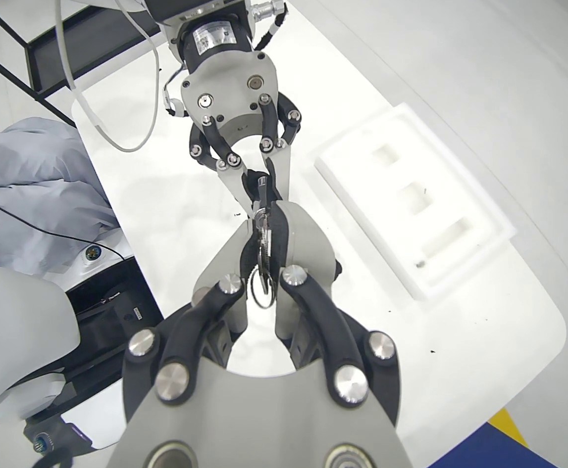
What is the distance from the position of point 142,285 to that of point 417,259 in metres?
0.786

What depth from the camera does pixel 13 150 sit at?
54.9 centimetres

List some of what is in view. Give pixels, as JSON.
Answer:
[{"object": "key ring", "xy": [263, 285]}]

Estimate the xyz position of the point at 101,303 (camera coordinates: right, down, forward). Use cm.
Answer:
(-58.6, 22.4, 72.2)

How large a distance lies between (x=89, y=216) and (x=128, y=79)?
1.259 ft

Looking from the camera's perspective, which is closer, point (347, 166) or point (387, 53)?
point (347, 166)

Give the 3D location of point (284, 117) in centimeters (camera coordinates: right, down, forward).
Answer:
(0.0, -8.9, 17.6)

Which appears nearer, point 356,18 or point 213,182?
point 213,182

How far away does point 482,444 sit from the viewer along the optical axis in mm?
402

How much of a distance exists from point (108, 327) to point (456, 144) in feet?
5.305

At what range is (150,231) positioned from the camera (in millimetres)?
444

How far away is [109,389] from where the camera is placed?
0.620 meters

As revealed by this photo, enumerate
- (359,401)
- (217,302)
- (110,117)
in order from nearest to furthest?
(359,401) < (217,302) < (110,117)

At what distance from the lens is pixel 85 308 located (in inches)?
28.42

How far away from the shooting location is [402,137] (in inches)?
17.06

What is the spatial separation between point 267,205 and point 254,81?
9.2 centimetres

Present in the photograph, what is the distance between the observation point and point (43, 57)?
2.472 ft

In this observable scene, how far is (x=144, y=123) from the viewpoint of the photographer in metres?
0.481
